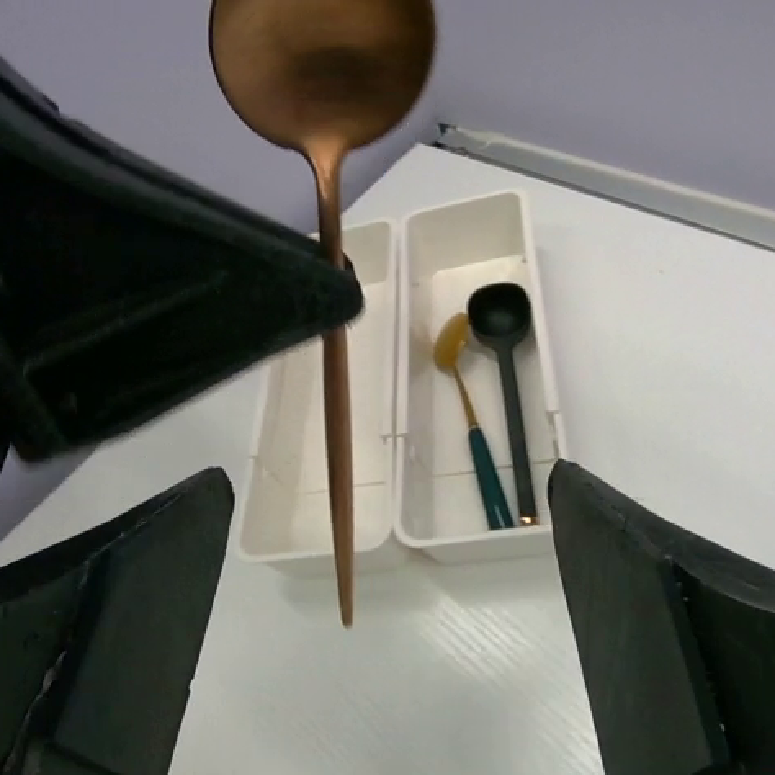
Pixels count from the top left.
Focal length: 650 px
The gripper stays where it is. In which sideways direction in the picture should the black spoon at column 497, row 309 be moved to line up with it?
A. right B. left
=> B. left
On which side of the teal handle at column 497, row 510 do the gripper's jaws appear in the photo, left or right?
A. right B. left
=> B. left
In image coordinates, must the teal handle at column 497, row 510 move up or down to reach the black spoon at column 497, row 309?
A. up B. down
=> A. up
